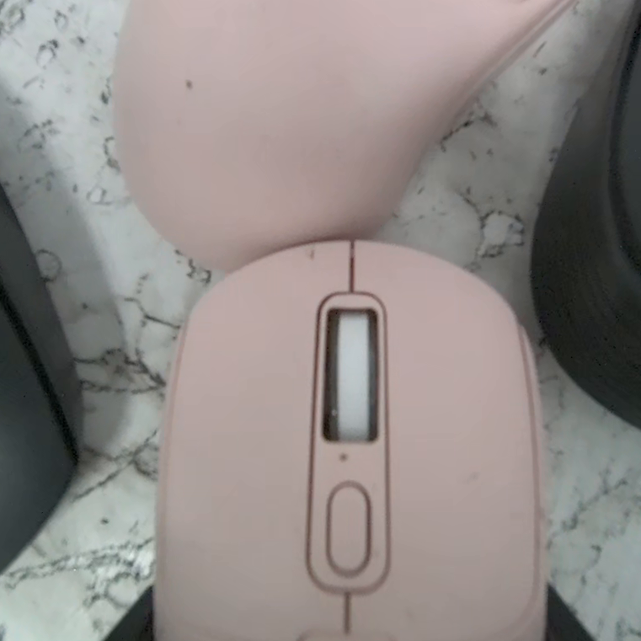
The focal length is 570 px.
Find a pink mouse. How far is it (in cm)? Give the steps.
Pixel: (353, 571)
Edges: (158, 531), (542, 531)
Size in the image = 542 - 158 = 384 px
Actual size ≈ 4.8 cm
Distance from the camera = focal length × actual size / size in the image = 570 × 4.8 / 384 = 7.1 cm
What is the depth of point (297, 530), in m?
0.07
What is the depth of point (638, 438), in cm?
10.6
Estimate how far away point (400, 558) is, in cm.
6.8
